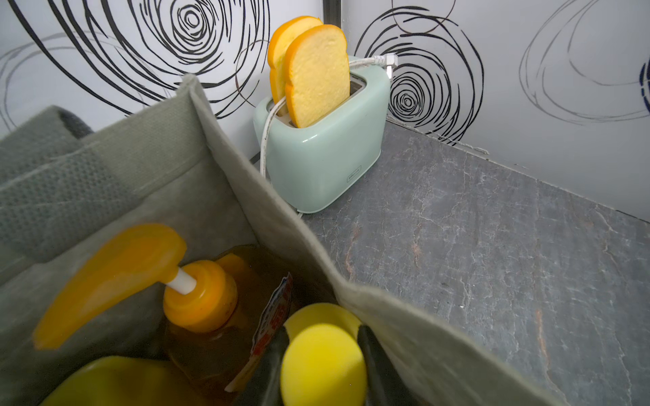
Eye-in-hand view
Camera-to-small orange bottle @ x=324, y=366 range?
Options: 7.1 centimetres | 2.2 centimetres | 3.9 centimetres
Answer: 7.1 centimetres
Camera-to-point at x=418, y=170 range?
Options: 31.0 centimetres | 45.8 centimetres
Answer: 45.8 centimetres
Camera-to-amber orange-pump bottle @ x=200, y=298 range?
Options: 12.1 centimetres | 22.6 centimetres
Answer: 12.1 centimetres
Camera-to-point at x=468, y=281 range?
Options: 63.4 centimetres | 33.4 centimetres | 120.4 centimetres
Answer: 33.4 centimetres
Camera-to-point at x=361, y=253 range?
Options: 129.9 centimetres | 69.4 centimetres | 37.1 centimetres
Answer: 37.1 centimetres
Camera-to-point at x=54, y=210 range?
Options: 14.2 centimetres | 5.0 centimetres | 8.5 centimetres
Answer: 8.5 centimetres
